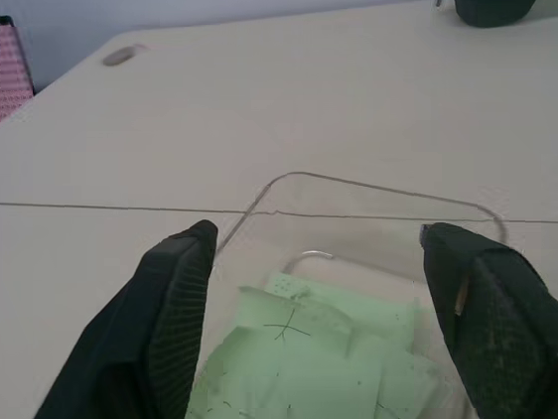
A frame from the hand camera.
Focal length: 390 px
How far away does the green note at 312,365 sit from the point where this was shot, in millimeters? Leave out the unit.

167

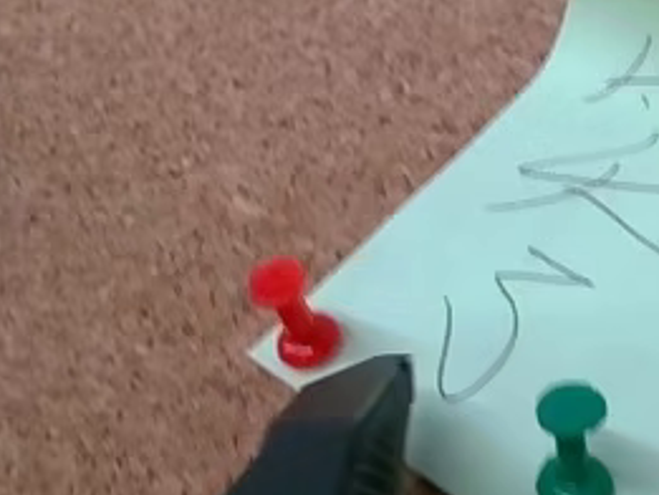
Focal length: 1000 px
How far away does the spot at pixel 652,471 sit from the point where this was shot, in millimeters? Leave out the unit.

98

